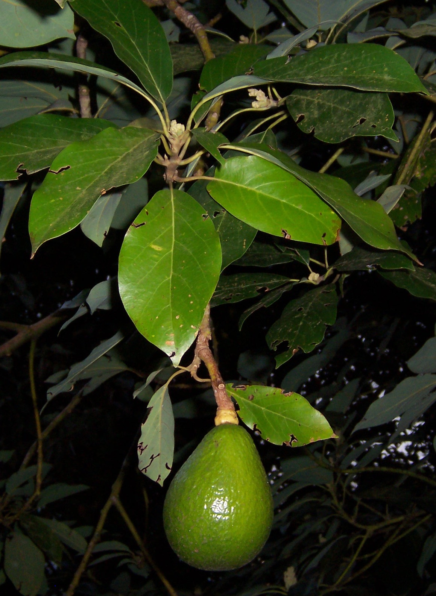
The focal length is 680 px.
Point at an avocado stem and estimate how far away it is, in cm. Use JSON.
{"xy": [213, 369], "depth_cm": 48.1}
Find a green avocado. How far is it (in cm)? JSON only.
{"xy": [219, 502], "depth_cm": 49.2}
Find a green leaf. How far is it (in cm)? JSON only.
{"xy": [339, 200], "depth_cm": 53.3}
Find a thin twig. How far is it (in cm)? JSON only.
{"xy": [82, 85], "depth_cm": 72.8}
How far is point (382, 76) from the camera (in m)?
0.507
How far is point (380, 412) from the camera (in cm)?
79.5
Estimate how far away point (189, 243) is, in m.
0.506
